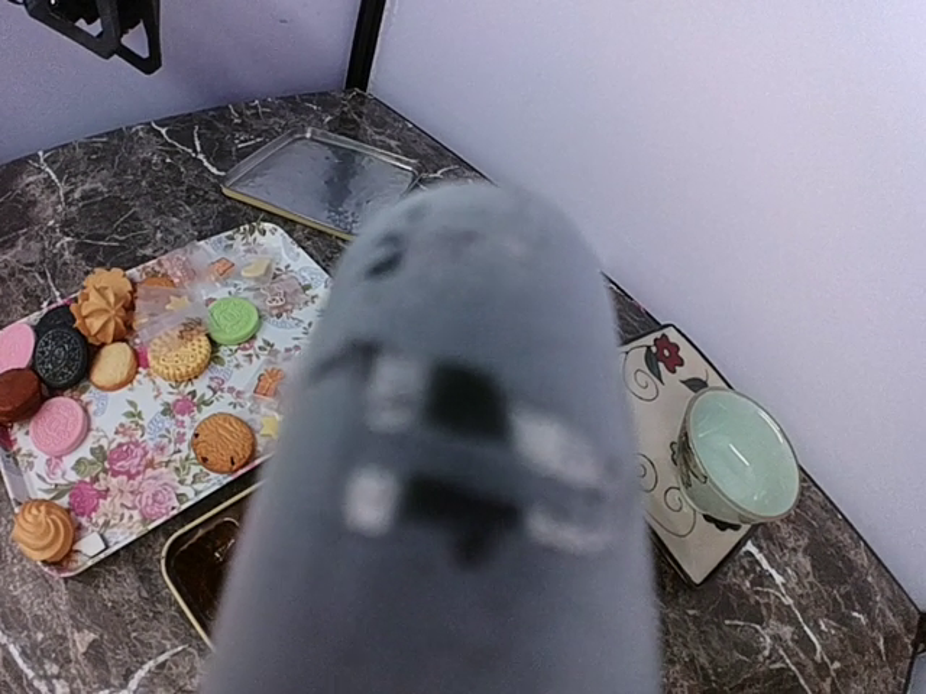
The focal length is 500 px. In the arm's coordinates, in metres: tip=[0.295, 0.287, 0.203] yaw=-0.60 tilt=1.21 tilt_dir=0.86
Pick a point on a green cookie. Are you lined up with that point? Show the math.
Green cookie: at (233, 317)
Spot straight below the gripper: (354, 671)
Error right in the image ≈ -0.121 m
Error up in the image ≈ 0.235 m
Image right, in the arm's axes = (cos(yaw), sin(yaw)) = (cos(-0.60), sin(-0.60)) = (0.825, -0.565)
Image up, in the arm's axes = (-sin(yaw), cos(yaw)) = (0.565, 0.825)
Move = error right × image right + error up × image up = -0.121 × (0.825, -0.565) + 0.235 × (0.565, 0.825) = (0.033, 0.262) m
Goal = tip + move = (0.295, 0.287) + (0.033, 0.262) = (0.328, 0.549) m
Length of the move = √(0.033² + 0.262²) = 0.264 m
Lined up (within 0.02 m)? 0.264 ≥ 0.02, so no
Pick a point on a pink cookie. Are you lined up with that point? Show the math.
Pink cookie: at (60, 425)
Spot straight below the gripper: (354, 671)
Error right in the image ≈ -0.218 m
Error up in the image ≈ 0.113 m
Image right, in the arm's axes = (cos(yaw), sin(yaw)) = (cos(-0.60), sin(-0.60)) = (0.825, -0.565)
Image up, in the arm's axes = (-sin(yaw), cos(yaw)) = (0.565, 0.825)
Move = error right × image right + error up × image up = -0.218 × (0.825, -0.565) + 0.113 × (0.565, 0.825) = (-0.116, 0.216) m
Goal = tip + move = (0.295, 0.287) + (-0.116, 0.216) = (0.179, 0.503) m
Length of the move = √((-0.116)² + 0.216²) = 0.245 m
Lined up (within 0.02 m)? 0.245 ≥ 0.02, so no
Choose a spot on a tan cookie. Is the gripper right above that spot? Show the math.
Tan cookie: at (223, 437)
Spot straight below the gripper: (354, 671)
Error right in the image ≈ -0.100 m
Error up in the image ≈ 0.133 m
Image right, in the arm's axes = (cos(yaw), sin(yaw)) = (cos(-0.60), sin(-0.60)) = (0.825, -0.565)
Image up, in the arm's axes = (-sin(yaw), cos(yaw)) = (0.565, 0.825)
Move = error right × image right + error up × image up = -0.100 × (0.825, -0.565) + 0.133 × (0.565, 0.825) = (-0.007, 0.166) m
Goal = tip + move = (0.295, 0.287) + (-0.007, 0.166) = (0.288, 0.453) m
Length of the move = √((-0.007)² + 0.166²) = 0.166 m
Lined up (within 0.02 m)? 0.166 ≥ 0.02, so no
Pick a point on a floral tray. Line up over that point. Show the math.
Floral tray: at (133, 476)
Spot straight below the gripper: (354, 671)
Error right in the image ≈ -0.153 m
Error up in the image ≈ 0.095 m
Image right, in the arm's axes = (cos(yaw), sin(yaw)) = (cos(-0.60), sin(-0.60)) = (0.825, -0.565)
Image up, in the arm's axes = (-sin(yaw), cos(yaw)) = (0.565, 0.825)
Move = error right × image right + error up × image up = -0.153 × (0.825, -0.565) + 0.095 × (0.565, 0.825) = (-0.073, 0.165) m
Goal = tip + move = (0.295, 0.287) + (-0.073, 0.165) = (0.222, 0.452) m
Length of the move = √((-0.073)² + 0.165²) = 0.180 m
Already lined up (within 0.02 m)? 0.180 ≥ 0.02, so no
